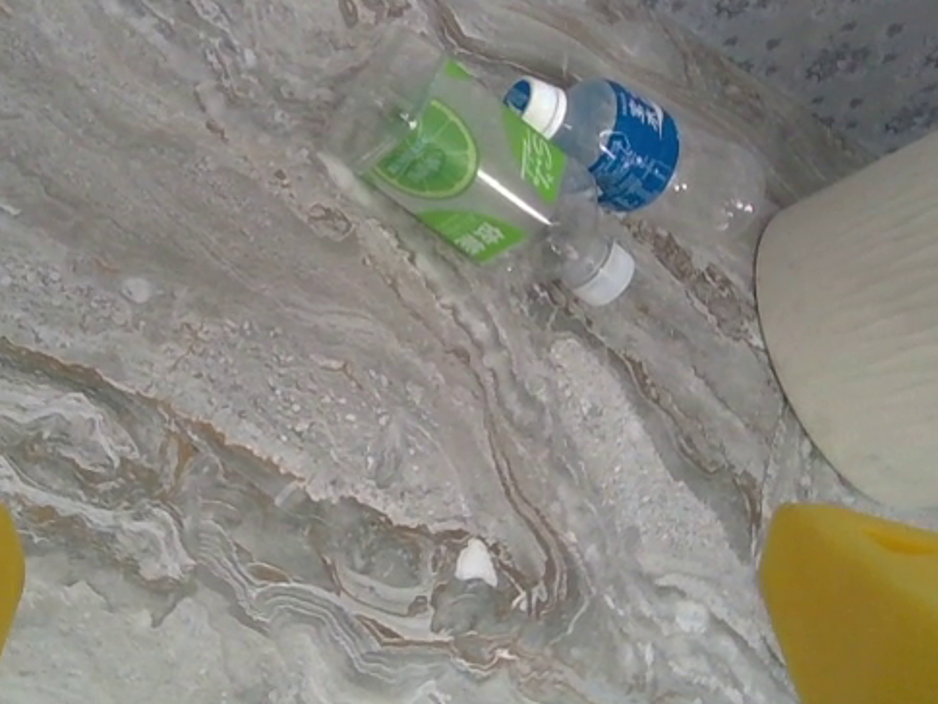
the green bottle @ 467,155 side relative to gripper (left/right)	Right.
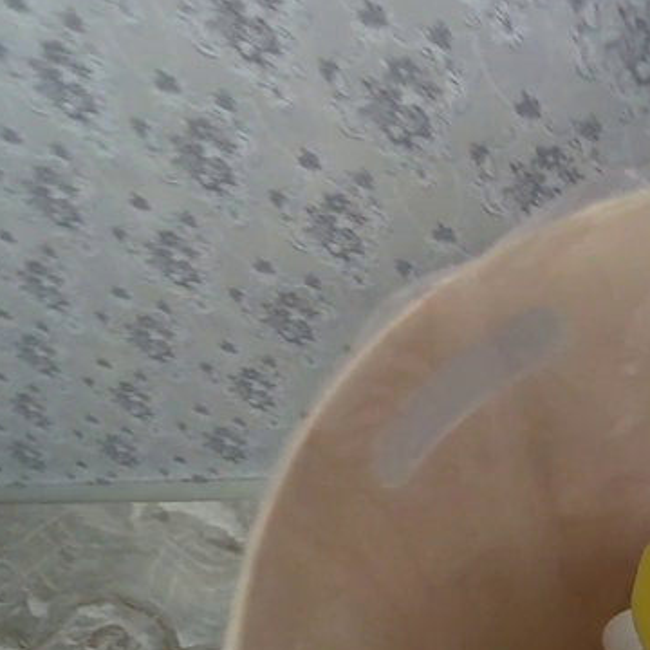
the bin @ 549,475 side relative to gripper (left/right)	Right.
